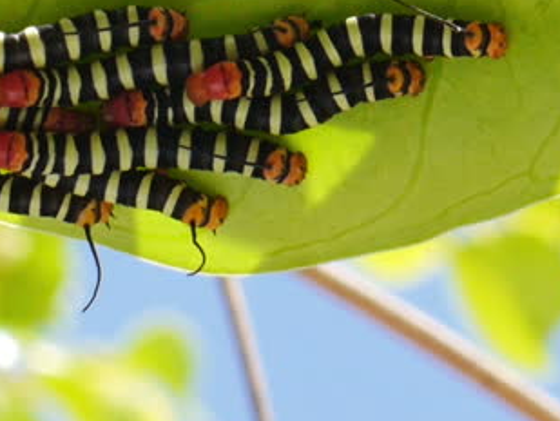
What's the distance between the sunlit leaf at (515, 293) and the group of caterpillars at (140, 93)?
344 mm
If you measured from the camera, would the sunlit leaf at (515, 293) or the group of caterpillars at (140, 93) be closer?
The group of caterpillars
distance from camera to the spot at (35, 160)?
390 mm
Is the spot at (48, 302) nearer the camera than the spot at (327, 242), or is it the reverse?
The spot at (327, 242)
